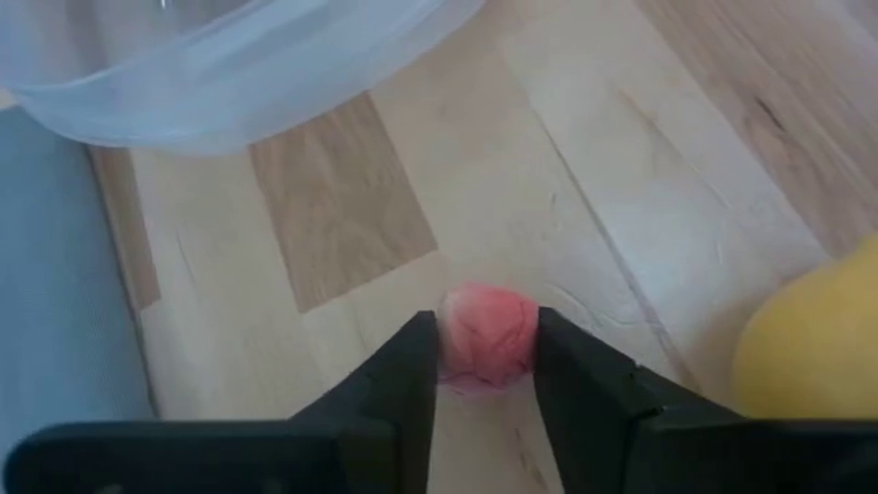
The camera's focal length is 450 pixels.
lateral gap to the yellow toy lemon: 5.3cm to the right
